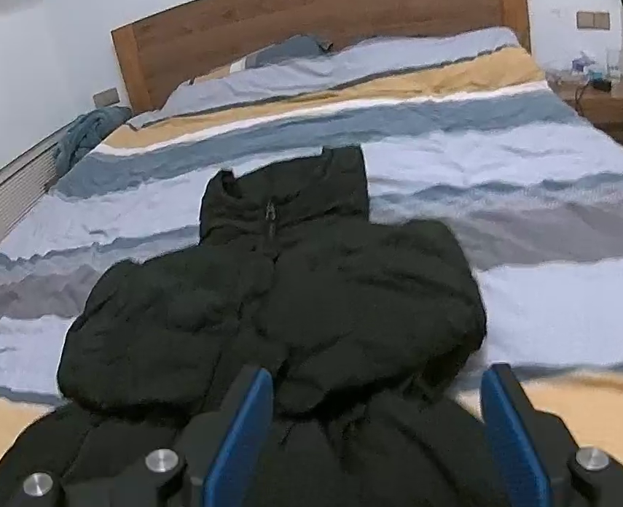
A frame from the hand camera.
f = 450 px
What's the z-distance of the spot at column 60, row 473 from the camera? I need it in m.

0.356

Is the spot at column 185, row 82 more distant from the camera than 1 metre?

Yes

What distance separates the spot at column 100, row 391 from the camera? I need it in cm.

42.6

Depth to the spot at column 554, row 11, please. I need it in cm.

147.0

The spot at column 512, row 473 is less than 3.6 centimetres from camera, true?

No

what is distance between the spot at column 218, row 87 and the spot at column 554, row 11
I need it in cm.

141.5

